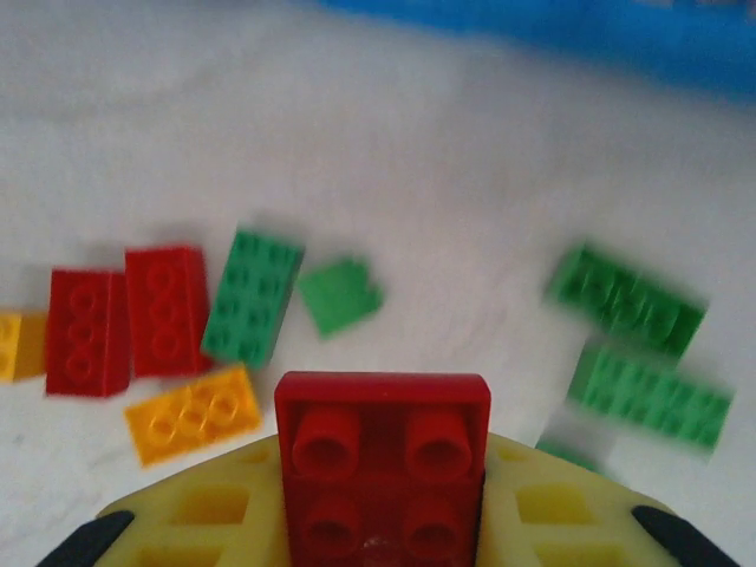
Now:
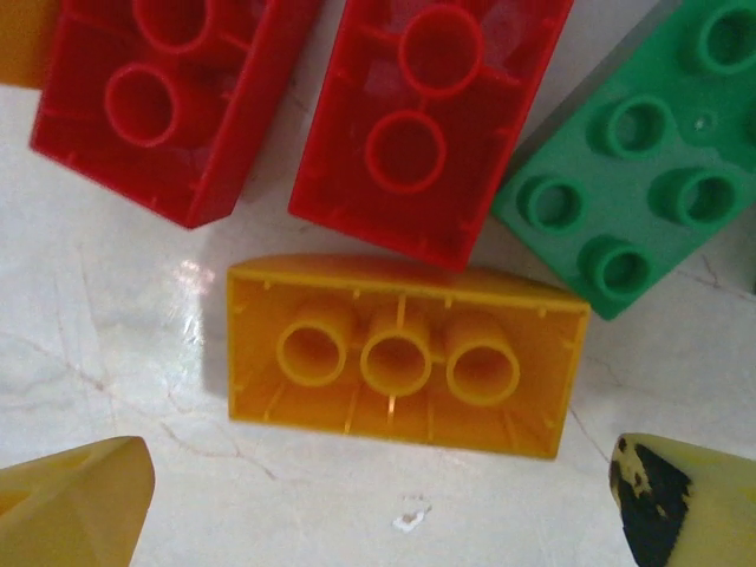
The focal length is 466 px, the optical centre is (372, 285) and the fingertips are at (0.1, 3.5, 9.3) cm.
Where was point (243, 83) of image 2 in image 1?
[108, 350]
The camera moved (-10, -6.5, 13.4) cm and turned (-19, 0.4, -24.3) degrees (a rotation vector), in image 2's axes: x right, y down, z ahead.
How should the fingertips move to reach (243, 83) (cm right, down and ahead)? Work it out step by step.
In image 1: (108, 350)
Lens distortion: too large to triangulate
Estimated depth ≈ 7.6 cm
Right of the camera = (x - centre x) * depth / focal length = (243 - 372) * 7.6 / 466 = -2.1 cm
Down from the camera = (y - centre y) * depth / focal length = (83 - 285) * 7.6 / 466 = -3.3 cm
From the fingertips = (right, down, depth) - fingertips = (-2.1, -3.3, 7.6) - (0.1, 3.5, 9.3) = (-2.2, -6.8, -1.7) cm
Between the fingers? no
